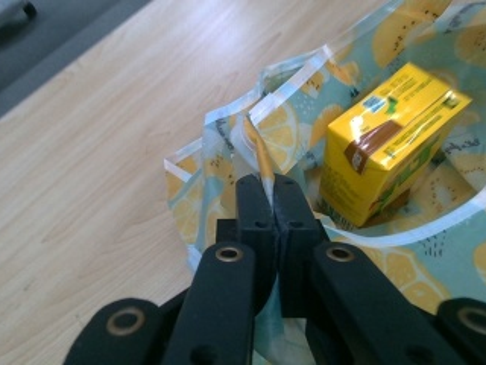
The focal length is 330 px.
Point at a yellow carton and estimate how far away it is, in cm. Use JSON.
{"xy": [386, 136], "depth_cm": 16.7}
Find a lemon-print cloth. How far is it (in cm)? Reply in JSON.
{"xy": [436, 34], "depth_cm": 17.8}
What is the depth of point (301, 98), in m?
0.171
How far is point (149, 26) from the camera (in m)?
0.415
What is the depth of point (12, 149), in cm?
36.1
